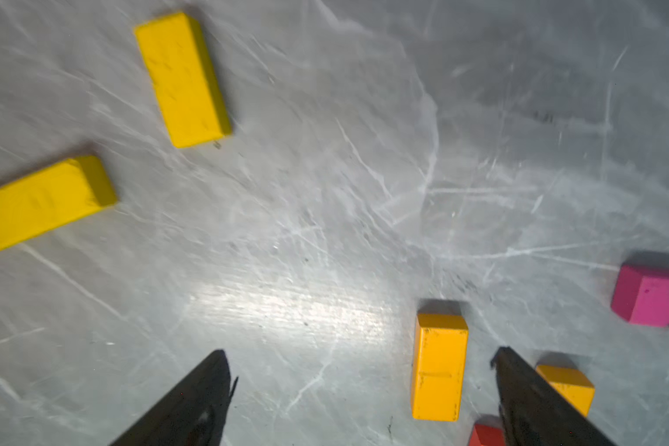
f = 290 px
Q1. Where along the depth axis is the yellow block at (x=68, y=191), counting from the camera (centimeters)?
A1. 16.7 centimeters

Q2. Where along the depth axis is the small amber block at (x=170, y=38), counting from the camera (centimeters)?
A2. 15.2 centimeters

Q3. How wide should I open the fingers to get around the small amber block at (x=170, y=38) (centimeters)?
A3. 3.2 centimeters

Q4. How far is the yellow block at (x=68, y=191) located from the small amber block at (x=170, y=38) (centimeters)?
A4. 10.1 centimeters

